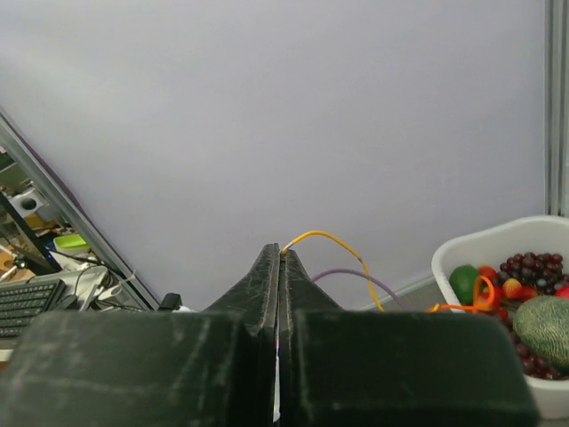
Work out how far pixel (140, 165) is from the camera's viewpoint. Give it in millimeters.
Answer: The estimated depth of pixel (140, 165) from the camera is 697 mm.
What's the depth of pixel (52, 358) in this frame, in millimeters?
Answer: From where the picture was taken, pixel (52, 358) is about 32 mm away.
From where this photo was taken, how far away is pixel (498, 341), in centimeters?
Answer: From the lens, pixel (498, 341) is about 3.4 cm away.
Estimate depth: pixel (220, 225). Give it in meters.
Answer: Pixel (220, 225) sits 0.786 m from the camera.
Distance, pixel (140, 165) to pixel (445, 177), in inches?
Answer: A straight line from pixel (140, 165) to pixel (445, 177) would be 26.7 in long.
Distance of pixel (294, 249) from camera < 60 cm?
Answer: No
